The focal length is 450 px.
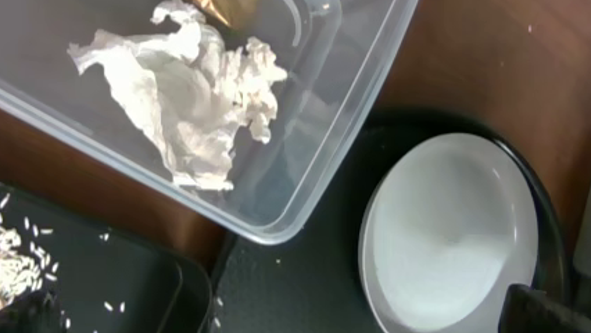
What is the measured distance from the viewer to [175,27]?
0.904 ft

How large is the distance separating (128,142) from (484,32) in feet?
1.09

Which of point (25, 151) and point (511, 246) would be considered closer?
point (25, 151)

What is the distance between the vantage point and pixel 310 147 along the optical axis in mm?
249

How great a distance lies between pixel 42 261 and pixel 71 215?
3.1 cm

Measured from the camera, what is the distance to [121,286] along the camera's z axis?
0.28 metres

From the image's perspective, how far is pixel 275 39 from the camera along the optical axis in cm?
32.1

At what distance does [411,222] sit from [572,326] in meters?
0.30

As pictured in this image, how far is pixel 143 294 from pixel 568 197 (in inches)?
16.69

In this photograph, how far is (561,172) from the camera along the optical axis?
1.530 ft

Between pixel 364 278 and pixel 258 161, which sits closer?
pixel 258 161

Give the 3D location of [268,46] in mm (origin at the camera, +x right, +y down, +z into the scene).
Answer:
(-18, -79, 294)

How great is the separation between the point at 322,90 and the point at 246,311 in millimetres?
162

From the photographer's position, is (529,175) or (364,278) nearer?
(364,278)

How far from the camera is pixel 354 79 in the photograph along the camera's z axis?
25.0 centimetres

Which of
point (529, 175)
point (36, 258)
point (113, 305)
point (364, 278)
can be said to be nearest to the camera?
point (36, 258)

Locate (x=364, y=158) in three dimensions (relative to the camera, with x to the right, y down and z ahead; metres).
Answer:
(0.054, -0.006, 0.358)

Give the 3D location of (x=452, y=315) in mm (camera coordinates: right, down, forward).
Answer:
(136, 129, 397)

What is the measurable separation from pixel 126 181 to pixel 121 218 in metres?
0.02

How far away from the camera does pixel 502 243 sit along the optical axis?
1.379ft

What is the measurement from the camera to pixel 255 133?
28.7 cm

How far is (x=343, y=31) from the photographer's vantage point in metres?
0.32

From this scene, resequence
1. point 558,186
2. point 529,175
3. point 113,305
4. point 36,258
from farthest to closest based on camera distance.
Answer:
point 558,186, point 529,175, point 113,305, point 36,258
